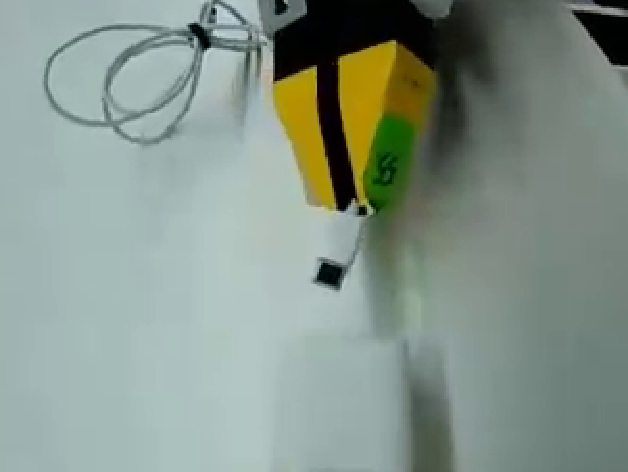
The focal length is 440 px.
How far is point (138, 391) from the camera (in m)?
0.15
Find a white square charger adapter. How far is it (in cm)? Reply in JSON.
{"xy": [345, 402], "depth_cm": 9.9}
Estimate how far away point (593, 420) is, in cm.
12.4
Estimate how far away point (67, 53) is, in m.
0.27
